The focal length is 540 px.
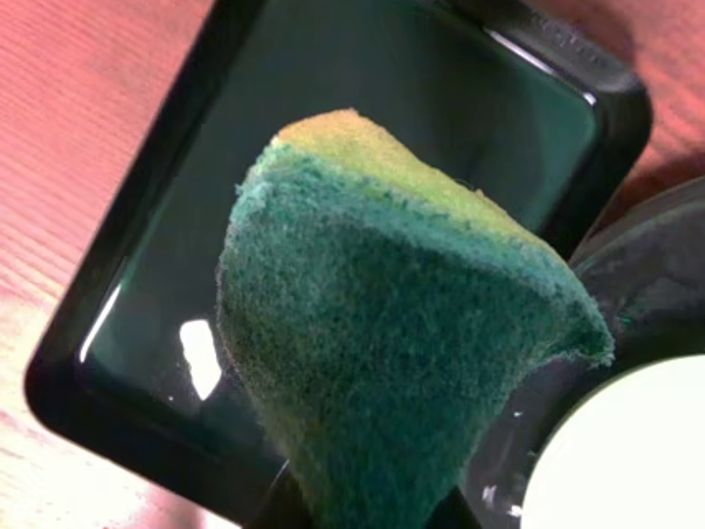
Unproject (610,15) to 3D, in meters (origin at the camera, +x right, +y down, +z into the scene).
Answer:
(0.125, -0.121, 0.256)

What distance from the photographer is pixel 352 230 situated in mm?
70

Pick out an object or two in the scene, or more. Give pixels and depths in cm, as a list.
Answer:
- green sponge (385, 354): 6.9 cm

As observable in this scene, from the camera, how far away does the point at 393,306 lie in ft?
0.226

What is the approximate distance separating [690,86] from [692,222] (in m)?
0.068

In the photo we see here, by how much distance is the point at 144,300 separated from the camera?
0.903 ft

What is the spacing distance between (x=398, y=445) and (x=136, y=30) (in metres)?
0.256

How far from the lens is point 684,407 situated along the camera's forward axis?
0.271 meters

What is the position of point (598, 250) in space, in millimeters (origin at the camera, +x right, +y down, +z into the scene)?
(123, -7, 264)

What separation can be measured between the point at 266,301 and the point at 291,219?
0.012 m

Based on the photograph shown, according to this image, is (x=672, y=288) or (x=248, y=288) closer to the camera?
(x=248, y=288)

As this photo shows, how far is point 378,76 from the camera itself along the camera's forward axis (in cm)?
25.7

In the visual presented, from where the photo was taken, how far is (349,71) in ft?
0.843

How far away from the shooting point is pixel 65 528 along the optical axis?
0.302 m

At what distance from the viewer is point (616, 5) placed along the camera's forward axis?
0.837 feet

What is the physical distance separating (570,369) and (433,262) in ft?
0.794

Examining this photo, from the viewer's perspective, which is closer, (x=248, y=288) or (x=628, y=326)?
(x=248, y=288)
